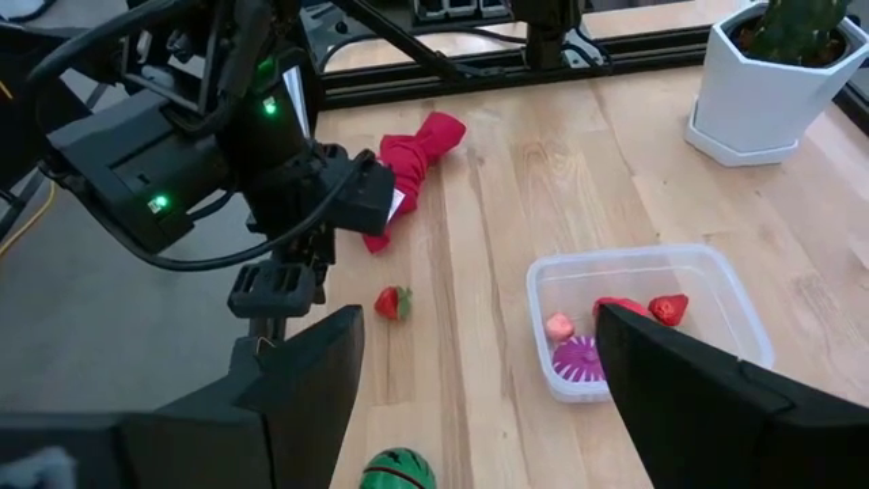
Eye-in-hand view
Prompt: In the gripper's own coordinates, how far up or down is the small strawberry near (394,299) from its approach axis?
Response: 6.0 inches down

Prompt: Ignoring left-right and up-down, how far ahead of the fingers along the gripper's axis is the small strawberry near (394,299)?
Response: About 12.1 inches

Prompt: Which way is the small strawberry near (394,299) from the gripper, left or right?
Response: Left

